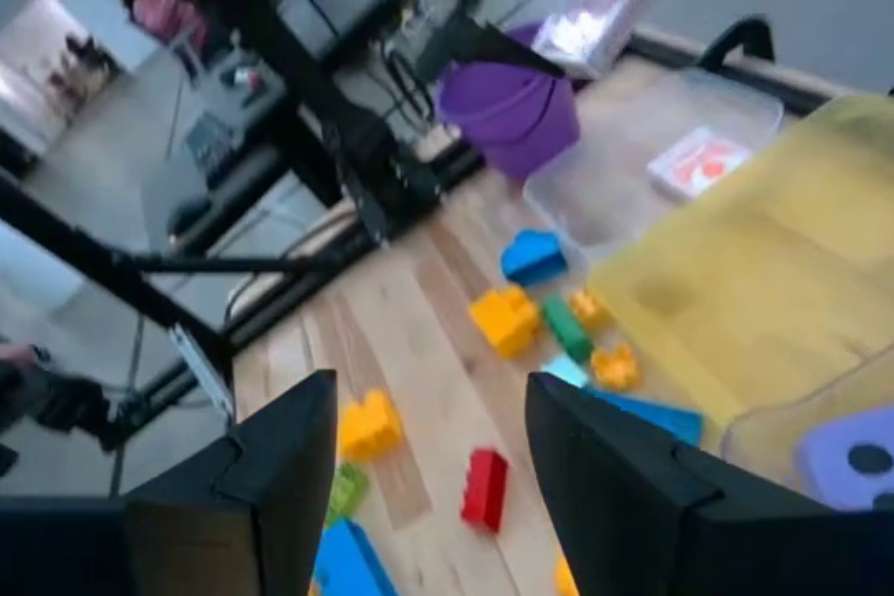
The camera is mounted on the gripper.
Which way, left or right in the image, would the purple die located at column 855, row 452 be shoved if the orange block located at column 505, row 315 were pushed straight into it? Answer: right
If this photo were converted to a disparity image with closer points shown lighter, which would be darker, the purple die located at column 855, row 452 or the orange block located at column 505, row 315? Answer: the orange block
Packing a shelf left to right in the order shown in the photo, does the purple die located at column 855, row 452 go in before or after the red block located at column 487, row 474? Answer: after
